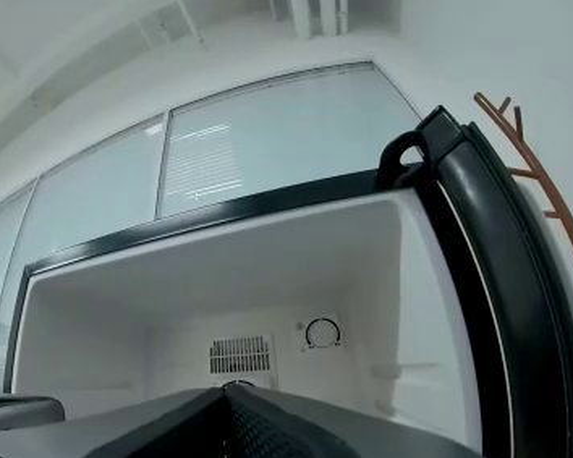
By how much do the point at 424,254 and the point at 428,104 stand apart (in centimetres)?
102.9

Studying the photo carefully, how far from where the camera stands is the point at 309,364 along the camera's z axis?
297 mm

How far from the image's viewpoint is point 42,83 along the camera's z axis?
131.5 centimetres

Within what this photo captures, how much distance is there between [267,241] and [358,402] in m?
0.246

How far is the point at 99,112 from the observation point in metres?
1.313

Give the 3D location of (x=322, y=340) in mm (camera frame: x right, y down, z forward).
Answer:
(53, 148, 311)

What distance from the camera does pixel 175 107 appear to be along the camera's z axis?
1.119 metres

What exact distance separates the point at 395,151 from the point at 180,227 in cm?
16.2

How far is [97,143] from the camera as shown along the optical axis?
1135mm

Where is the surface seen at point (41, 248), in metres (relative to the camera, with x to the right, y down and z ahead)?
(-1.229, 0.056, 0.855)

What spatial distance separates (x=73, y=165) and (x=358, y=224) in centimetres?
164.1

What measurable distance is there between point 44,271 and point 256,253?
0.236 meters

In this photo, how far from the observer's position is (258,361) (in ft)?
1.001

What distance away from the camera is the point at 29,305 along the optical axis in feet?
0.529

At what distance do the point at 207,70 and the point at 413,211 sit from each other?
1.499 meters

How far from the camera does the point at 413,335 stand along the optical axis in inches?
6.27

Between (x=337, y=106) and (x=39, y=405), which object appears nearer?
(x=39, y=405)

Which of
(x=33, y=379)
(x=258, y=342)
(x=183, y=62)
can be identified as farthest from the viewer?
(x=183, y=62)

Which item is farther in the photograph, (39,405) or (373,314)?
(373,314)

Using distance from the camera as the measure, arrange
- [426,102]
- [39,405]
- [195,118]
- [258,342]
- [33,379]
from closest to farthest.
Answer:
[39,405] → [33,379] → [258,342] → [426,102] → [195,118]

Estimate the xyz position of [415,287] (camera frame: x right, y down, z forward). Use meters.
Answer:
(0.086, 0.036, 0.156)

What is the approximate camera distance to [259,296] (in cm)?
29.0

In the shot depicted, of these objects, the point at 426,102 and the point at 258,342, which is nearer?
the point at 258,342
